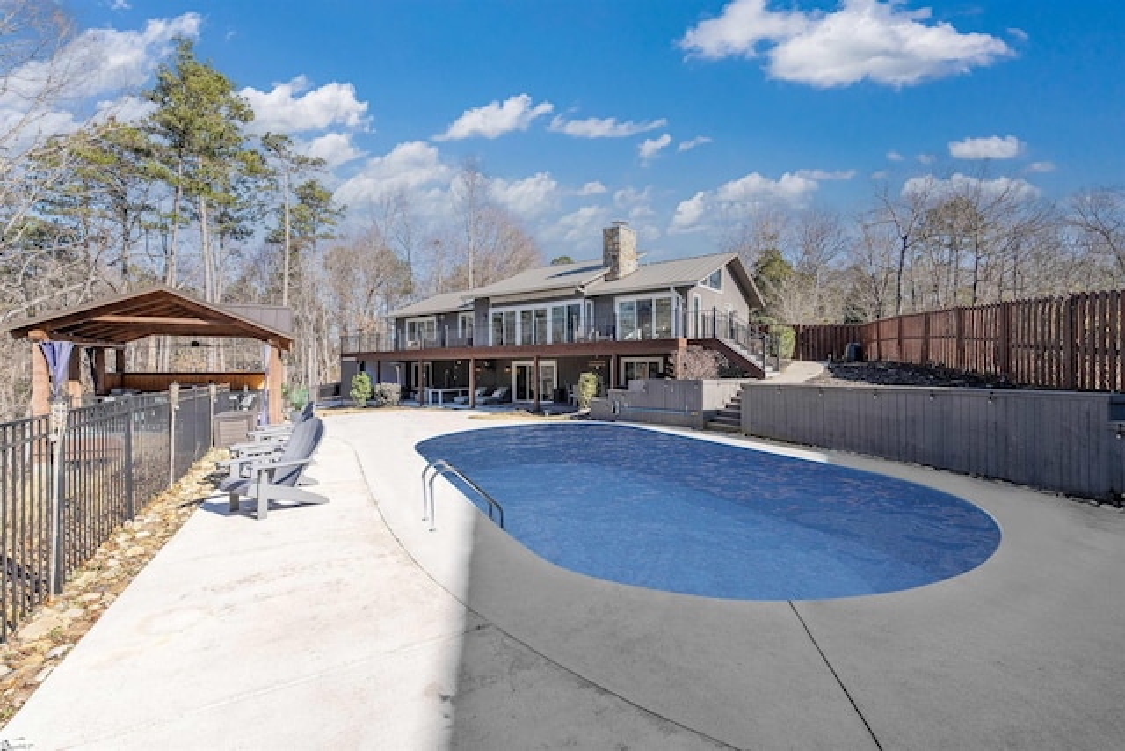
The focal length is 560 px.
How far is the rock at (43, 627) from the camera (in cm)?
362.7
